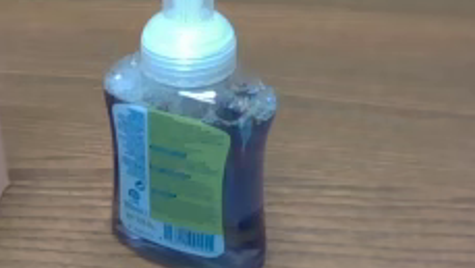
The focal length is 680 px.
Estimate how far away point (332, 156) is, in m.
0.420
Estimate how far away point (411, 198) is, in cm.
38.4
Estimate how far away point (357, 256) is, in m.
0.345
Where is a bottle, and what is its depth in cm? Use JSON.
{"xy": [189, 106], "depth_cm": 29.2}
